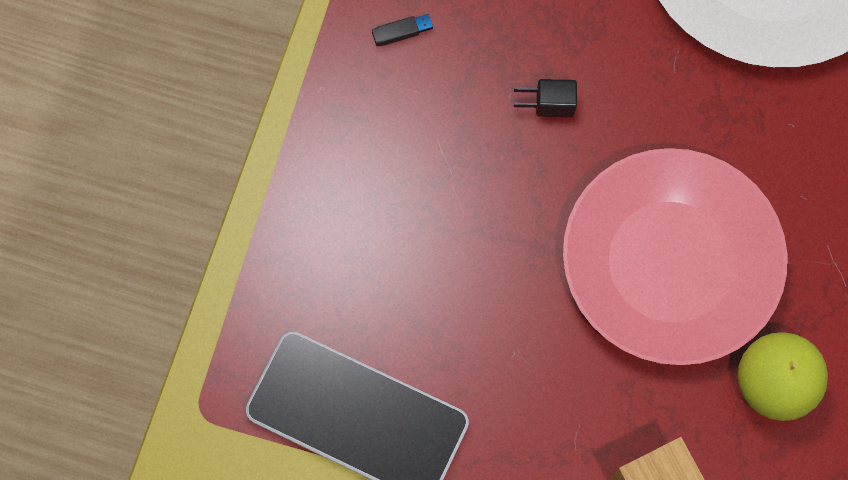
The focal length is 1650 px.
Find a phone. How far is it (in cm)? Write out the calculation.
Pixel: (355, 413)
Edges: (263, 372), (451, 461)
Size in the image = √((451 − 263)² + (461 − 372)²) = 208 px
True size ≈ 15.5 cm
Depth = focal length × true size / size in the image = 1650 × 15.5 / 208 = 123.0 cm
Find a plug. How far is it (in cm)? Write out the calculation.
Pixel: (552, 98)
Edges: (545, 79), (545, 116)
Size in the image = 116 − 79 = 37 px
True size ≈ 2.9 cm
Depth = focal length × true size / size in the image = 1650 × 2.9 / 37 = 129.3 cm
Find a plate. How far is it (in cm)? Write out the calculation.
Pixel: (675, 256)
Edges: (563, 256), (786, 256)
Size in the image = 786 − 563 = 223 px
True size ≈ 16.9 cm
Depth = focal length × true size / size in the image = 1650 × 16.9 / 223 = 125.0 cm
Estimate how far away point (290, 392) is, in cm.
123.4
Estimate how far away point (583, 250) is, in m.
1.259
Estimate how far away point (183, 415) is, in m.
1.238
